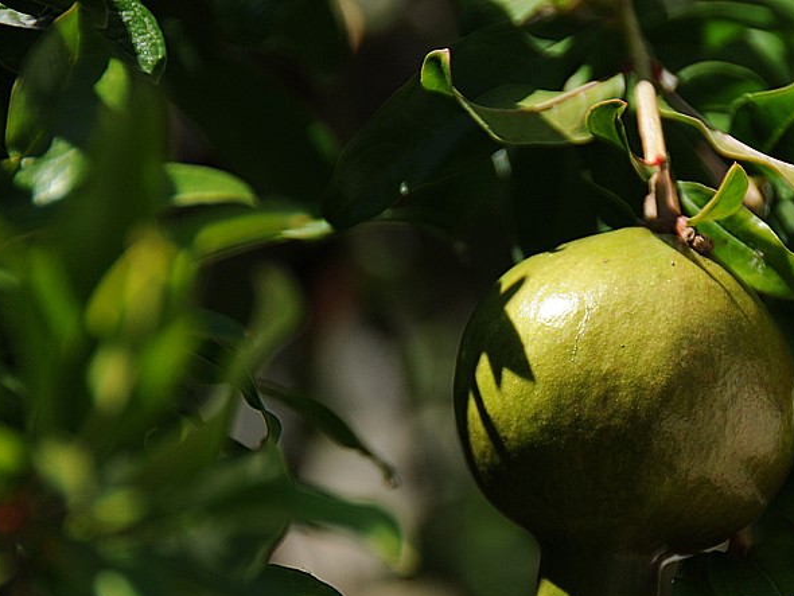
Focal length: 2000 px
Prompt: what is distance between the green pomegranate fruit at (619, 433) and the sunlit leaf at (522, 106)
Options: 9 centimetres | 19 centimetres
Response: 9 centimetres

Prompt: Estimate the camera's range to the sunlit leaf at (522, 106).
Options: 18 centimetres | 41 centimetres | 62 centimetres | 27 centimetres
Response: 41 centimetres

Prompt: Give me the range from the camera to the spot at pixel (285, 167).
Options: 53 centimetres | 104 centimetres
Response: 53 centimetres

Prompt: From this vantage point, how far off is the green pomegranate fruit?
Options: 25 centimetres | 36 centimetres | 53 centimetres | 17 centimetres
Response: 36 centimetres

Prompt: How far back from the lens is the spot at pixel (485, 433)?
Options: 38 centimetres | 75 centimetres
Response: 38 centimetres

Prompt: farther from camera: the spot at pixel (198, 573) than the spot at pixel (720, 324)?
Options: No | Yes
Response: No

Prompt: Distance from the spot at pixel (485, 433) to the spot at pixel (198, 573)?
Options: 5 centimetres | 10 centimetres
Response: 10 centimetres

